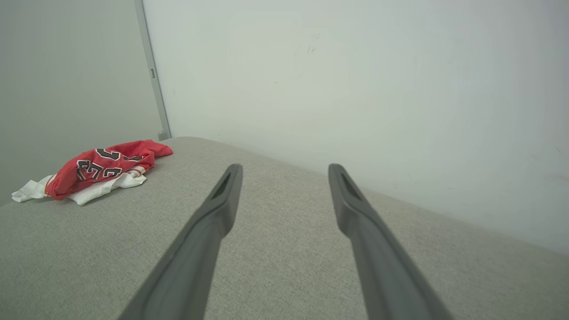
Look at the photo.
**Question:** Quick check: how far is the spot at [485, 80] from the spot at [330, 118]?
[A] 32 centimeters
[B] 17 centimeters
**Answer:** A

**Question:** What depth would a depth sensor at the camera report for the spot at [502, 268]?
[A] 10 centimeters
[B] 17 centimeters
[C] 27 centimeters
[D] 45 centimeters
**Answer:** C

**Question:** how far away is the spot at [68, 197] from the camera in this shot
[A] 38 centimeters
[B] 9 centimeters
[C] 5 centimeters
[D] 19 centimeters
**Answer:** A

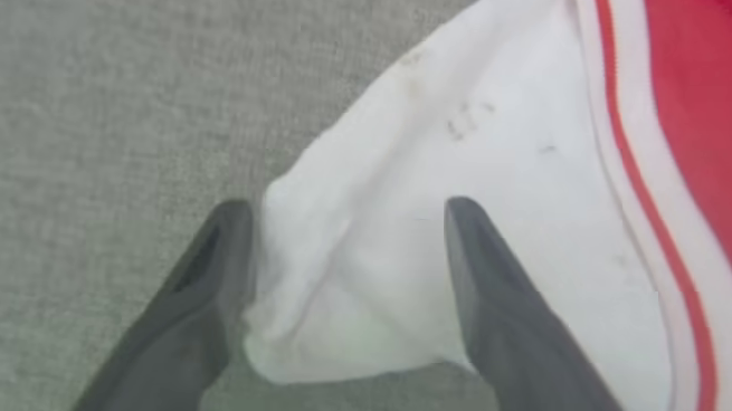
**Question:** Quick check: how far is the spot at [134, 247] from the spot at [227, 172] (cm)?
**Answer:** 3 centimeters

**Question:** What depth would a depth sensor at the camera report for the spot at [227, 172]?
[A] 19 centimeters
[B] 9 centimeters
[C] 13 centimeters
**Answer:** C

**Question:** how far away is the spot at [567, 370] from the camera in this shot
[A] 7 centimeters
[B] 12 centimeters
[C] 3 centimeters
[D] 4 centimeters
**Answer:** A

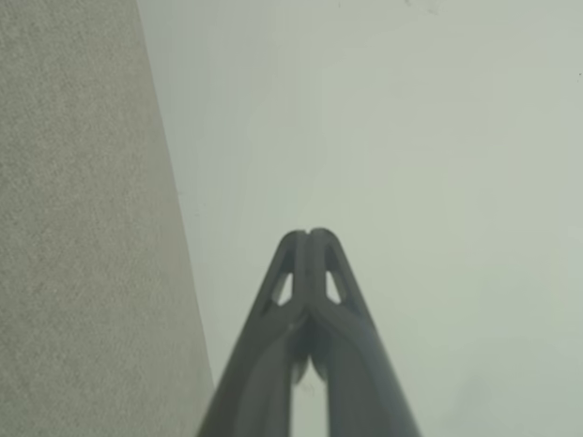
**Question:** Quick check: how far is the spot at [219, 52] from the spot at [28, 189]?
[A] 39 centimeters
[B] 20 centimeters
**Answer:** A

**Question:** What depth would a depth sensor at the camera report for the spot at [557, 128]?
[A] 251 centimeters
[B] 58 centimeters
[C] 120 centimeters
[D] 28 centimeters
**Answer:** B

**Question:** how far away is the spot at [465, 23] from the camera in this shot
[A] 52 centimeters
[B] 95 centimeters
**Answer:** A

